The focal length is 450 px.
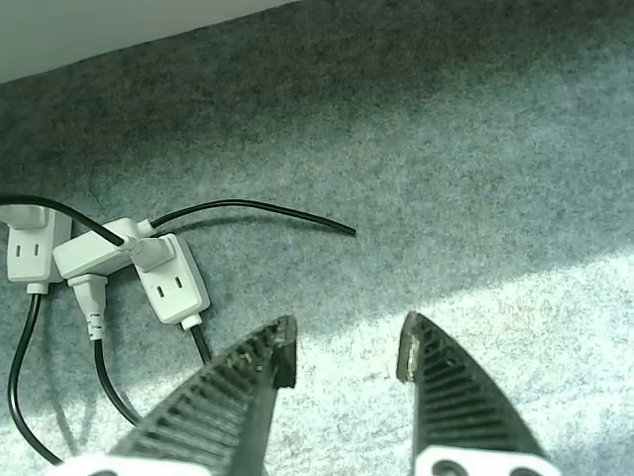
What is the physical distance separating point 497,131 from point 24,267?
1.014 feet

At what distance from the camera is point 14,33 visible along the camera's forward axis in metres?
0.287

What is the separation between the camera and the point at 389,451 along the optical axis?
0.256 m

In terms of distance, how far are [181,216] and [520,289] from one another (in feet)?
0.713

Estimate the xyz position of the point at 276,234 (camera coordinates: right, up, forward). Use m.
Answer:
(-0.034, 0.003, 0.285)

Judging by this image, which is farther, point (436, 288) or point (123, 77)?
point (123, 77)

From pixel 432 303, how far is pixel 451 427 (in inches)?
7.47

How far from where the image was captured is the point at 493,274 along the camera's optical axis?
27.4cm

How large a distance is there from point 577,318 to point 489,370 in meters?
0.061

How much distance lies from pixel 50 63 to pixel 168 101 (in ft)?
0.300

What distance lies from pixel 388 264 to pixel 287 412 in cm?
10.7

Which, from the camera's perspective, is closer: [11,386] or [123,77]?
[11,386]

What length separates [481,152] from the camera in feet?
0.951

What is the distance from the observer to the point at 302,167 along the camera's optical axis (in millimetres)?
294

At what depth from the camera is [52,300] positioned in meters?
0.284

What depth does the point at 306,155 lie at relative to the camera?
0.969 feet

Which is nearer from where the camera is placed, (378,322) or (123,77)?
(378,322)

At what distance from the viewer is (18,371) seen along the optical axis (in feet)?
0.864

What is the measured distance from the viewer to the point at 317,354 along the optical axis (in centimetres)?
26.9

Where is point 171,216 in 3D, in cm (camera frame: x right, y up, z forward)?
(-10.0, 1.4, 28.3)

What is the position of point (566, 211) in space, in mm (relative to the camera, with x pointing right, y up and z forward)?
(148, 17, 279)
